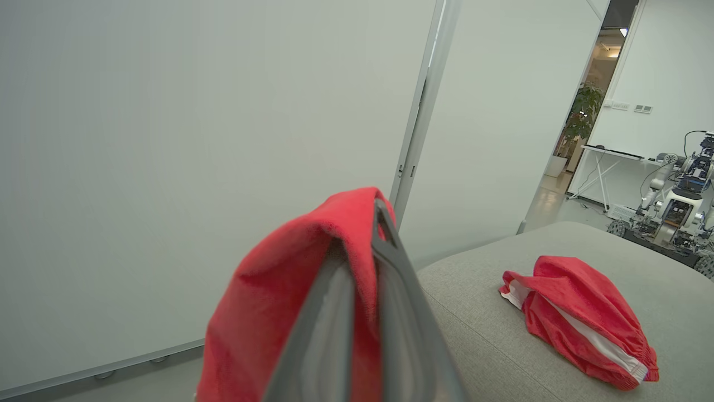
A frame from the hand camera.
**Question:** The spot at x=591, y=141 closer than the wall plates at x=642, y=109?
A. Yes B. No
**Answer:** B

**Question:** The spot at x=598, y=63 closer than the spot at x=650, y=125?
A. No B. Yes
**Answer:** A

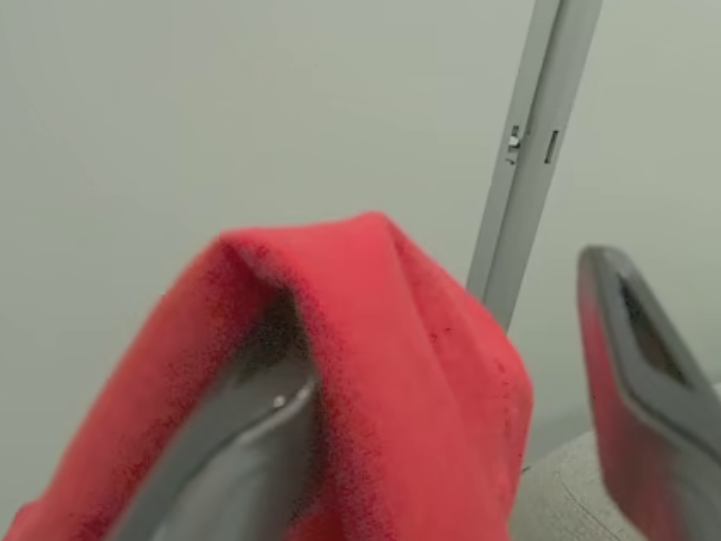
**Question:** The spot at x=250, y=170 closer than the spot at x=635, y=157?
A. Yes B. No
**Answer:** A

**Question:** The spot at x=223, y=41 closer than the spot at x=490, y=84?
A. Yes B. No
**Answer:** A

